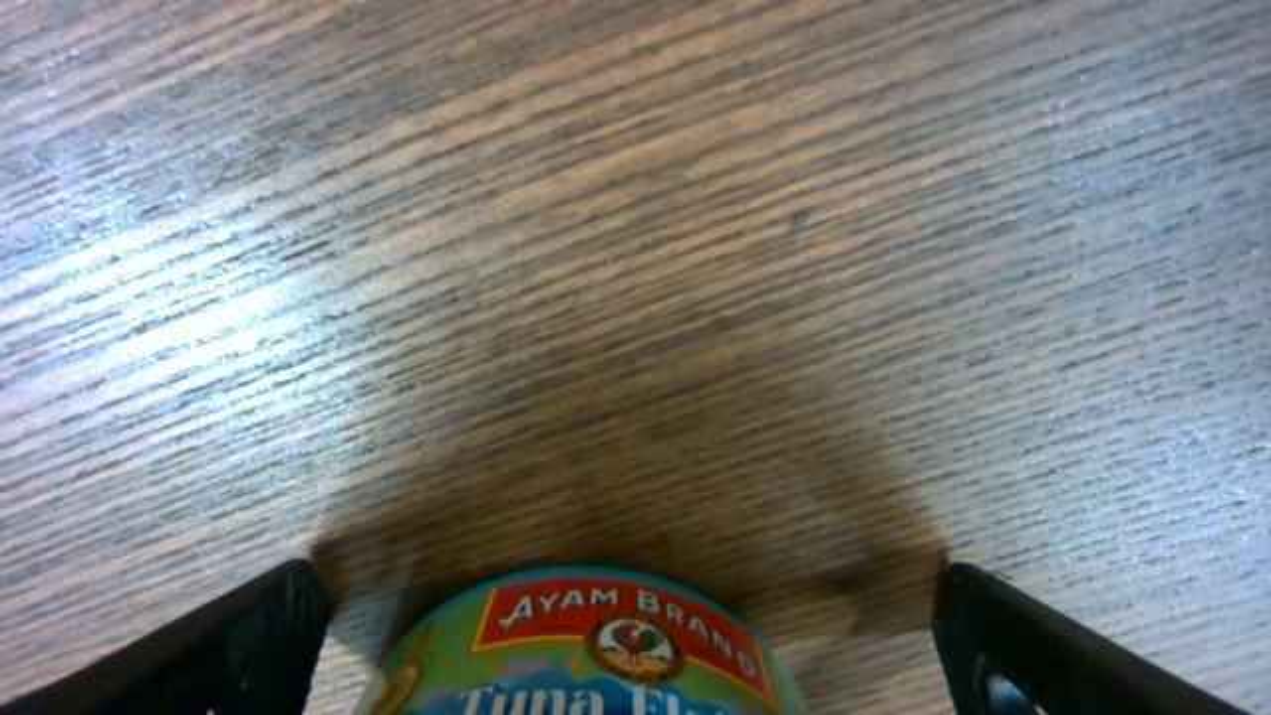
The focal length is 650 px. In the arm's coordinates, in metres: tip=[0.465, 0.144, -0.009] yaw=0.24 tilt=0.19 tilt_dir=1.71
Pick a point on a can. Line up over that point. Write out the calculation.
Can: pixel (563, 642)
Going straight down, the gripper lands at: (628, 592)
Error right in the picture: about -0.008 m
Error up in the picture: about 0.004 m
Picture right, in the arm's axes = (cos(yaw), sin(yaw)) = (cos(0.24), sin(0.24)) = (0.971, 0.238)
Picture up, in the arm's axes = (-sin(yaw), cos(yaw)) = (-0.238, 0.971)
Move = error right * picture right + error up * picture up = -0.008 * (0.971, 0.238) + 0.004 * (-0.238, 0.971) = (-0.009, 0.002) m
Target = tip + move = (0.465, 0.144) + (-0.009, 0.002) = (0.456, 0.146) m
Distance to move = sqrt((-0.009)^2 + 0.002^2) = 0.009 m
Lined up already (within 0.02 m)? 0.009 < 0.02, so yes
